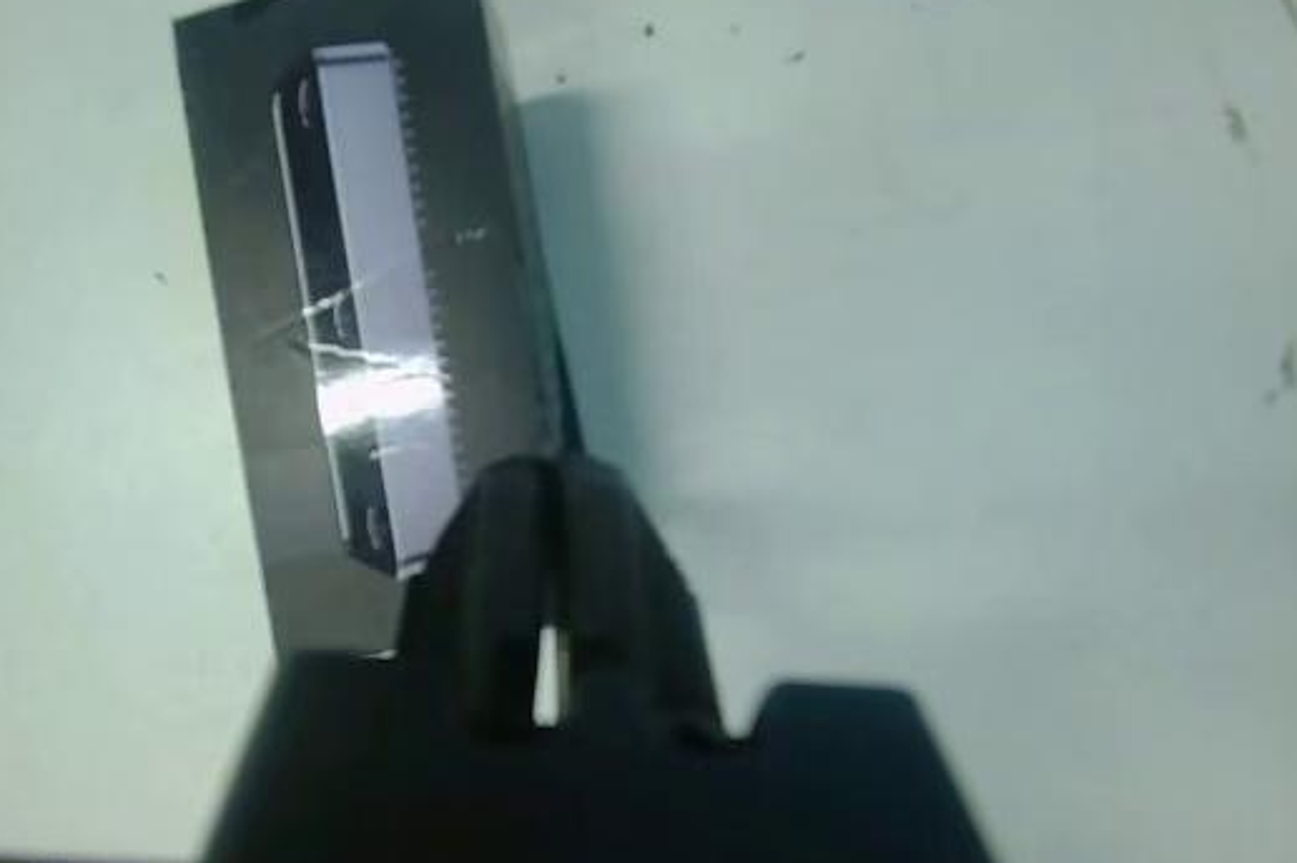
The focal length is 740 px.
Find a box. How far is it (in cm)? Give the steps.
Location: (347, 96)
Opposite edges: (223, 328), (541, 273)
Apparent size = √((541 - 223)² + (328 - 273)²) = 323 px
Real size ≈ 5.8 cm
Distance = focal length × real size / apparent size = 740 × 5.8 / 323 = 13.3 cm
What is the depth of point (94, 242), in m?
0.19
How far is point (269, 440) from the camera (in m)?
0.13
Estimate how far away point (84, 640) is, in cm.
19.6
